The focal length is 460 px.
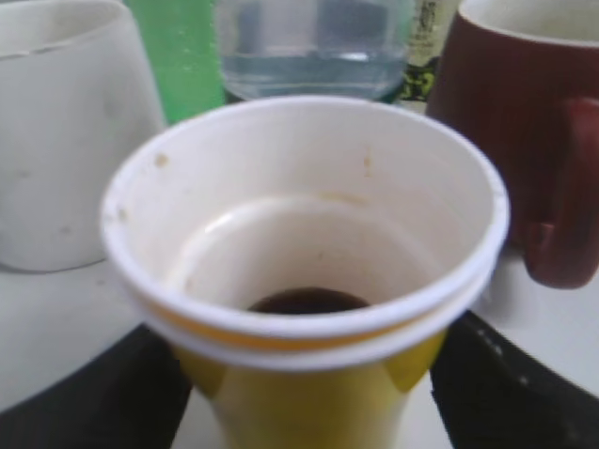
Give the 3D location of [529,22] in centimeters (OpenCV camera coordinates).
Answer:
(9.8, -8.7, 19.6)

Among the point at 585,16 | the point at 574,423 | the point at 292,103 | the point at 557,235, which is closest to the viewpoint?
the point at 574,423

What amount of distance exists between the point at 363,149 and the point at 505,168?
0.080 m

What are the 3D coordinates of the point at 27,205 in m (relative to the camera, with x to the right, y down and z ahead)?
(-0.097, -0.007, 0.167)

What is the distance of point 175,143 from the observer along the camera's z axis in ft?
0.301

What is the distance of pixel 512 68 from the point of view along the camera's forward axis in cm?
15.1

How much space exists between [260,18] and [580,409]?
108 millimetres

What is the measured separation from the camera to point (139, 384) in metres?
0.088

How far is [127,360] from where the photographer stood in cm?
8.8

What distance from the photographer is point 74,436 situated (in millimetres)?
65

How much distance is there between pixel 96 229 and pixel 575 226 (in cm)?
16.7

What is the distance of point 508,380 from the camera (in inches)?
3.21

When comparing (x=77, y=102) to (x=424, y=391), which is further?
(x=77, y=102)

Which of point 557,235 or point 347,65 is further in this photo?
point 557,235

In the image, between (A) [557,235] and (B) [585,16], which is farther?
(B) [585,16]

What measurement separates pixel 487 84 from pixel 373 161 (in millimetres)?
81

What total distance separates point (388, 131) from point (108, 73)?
0.116 metres

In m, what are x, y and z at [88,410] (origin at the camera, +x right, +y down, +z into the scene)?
(-0.032, 0.028, 0.072)

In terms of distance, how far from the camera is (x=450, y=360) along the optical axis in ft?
0.344

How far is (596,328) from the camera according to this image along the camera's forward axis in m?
0.151

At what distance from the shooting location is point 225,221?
0.354 feet

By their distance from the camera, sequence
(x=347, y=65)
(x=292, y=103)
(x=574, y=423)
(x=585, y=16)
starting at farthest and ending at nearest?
(x=585, y=16) > (x=347, y=65) > (x=292, y=103) > (x=574, y=423)

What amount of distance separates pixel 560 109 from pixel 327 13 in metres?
0.082
